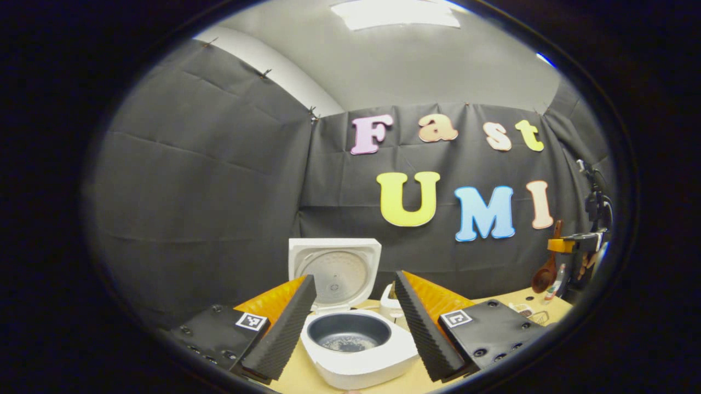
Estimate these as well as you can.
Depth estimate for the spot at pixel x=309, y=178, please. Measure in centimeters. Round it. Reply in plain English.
The camera sees the spot at pixel x=309, y=178 at a depth of 126 centimeters.
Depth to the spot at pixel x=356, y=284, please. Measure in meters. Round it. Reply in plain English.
Seen from the camera, the spot at pixel x=356, y=284 lies at a depth of 0.49 meters.
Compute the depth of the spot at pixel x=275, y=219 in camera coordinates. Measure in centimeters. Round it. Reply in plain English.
The spot at pixel x=275, y=219 is at a depth of 99 centimeters.
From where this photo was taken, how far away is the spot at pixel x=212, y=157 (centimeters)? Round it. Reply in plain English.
Looking through the camera, the spot at pixel x=212, y=157 is about 61 centimeters away.
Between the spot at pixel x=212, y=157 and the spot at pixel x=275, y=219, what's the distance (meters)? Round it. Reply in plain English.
The spot at pixel x=212, y=157 and the spot at pixel x=275, y=219 sit about 0.56 meters from each other.
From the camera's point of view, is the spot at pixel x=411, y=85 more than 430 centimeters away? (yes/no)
No
